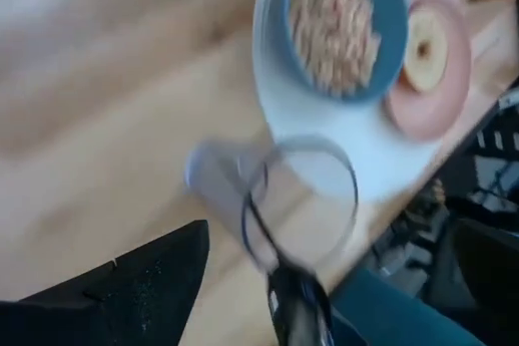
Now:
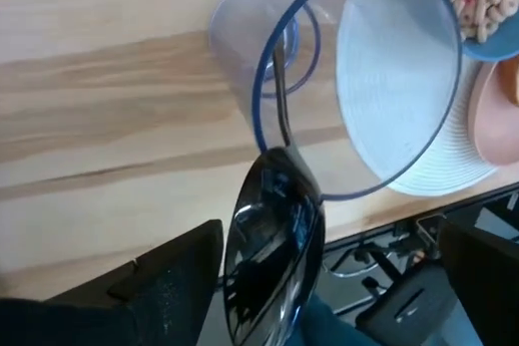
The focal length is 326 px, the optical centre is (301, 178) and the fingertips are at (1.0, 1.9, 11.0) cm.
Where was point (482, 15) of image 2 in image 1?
[356, 70]
